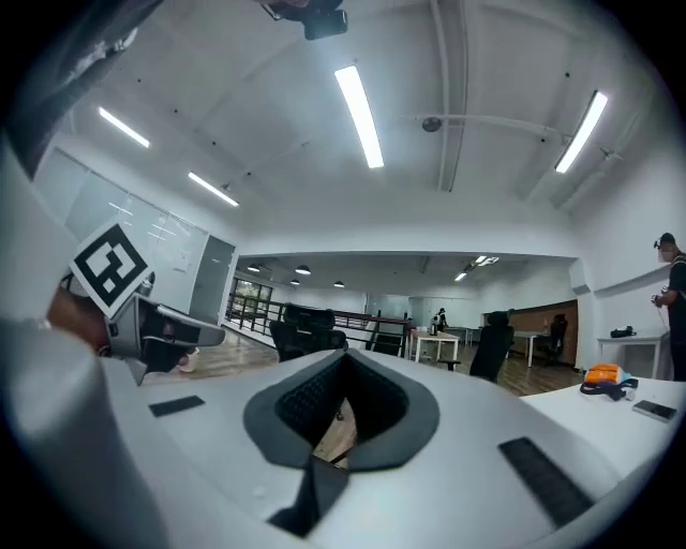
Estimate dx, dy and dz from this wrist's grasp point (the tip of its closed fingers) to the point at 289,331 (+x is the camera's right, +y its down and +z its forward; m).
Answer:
(-0.362, 0.355, 0.929)

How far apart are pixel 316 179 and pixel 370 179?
1.18 m

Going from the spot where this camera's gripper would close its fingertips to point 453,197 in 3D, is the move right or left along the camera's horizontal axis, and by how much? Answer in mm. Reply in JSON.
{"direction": "right", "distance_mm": 2113}

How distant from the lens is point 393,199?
9.988 ft

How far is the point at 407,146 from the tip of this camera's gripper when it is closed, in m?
3.13

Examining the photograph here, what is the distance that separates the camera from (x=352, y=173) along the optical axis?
2.98 metres

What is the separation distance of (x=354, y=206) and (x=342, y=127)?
1.58 metres

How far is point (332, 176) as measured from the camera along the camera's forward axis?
3.15 meters

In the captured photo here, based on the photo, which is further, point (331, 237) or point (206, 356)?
point (331, 237)

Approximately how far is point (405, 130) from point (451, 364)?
316.9 cm

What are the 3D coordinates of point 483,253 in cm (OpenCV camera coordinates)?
(241.7, -31.4, 229.9)

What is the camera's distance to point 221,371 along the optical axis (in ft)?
5.44

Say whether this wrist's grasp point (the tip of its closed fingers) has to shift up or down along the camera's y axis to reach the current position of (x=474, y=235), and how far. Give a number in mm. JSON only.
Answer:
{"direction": "up", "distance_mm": 695}

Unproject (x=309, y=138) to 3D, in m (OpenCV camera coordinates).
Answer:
(-0.610, -2.309, 2.328)

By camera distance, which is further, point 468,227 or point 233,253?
point 233,253

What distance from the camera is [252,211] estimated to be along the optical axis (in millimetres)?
4695

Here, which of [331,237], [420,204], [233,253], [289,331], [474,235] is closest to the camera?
[289,331]

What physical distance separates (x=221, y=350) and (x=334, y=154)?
4125 mm

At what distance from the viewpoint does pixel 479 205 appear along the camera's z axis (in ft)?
7.93

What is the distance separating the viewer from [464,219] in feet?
8.19

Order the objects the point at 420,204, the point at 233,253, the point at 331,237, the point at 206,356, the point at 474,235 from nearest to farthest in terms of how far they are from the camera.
1. the point at 206,356
2. the point at 474,235
3. the point at 420,204
4. the point at 331,237
5. the point at 233,253

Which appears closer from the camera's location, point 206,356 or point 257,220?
point 206,356

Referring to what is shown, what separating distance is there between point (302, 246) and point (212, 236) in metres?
2.94

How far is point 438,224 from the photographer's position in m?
2.65

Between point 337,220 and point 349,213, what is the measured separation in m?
0.31

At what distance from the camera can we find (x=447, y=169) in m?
2.26

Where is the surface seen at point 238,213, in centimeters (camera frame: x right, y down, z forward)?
(-342.5, -187.3, 455.8)
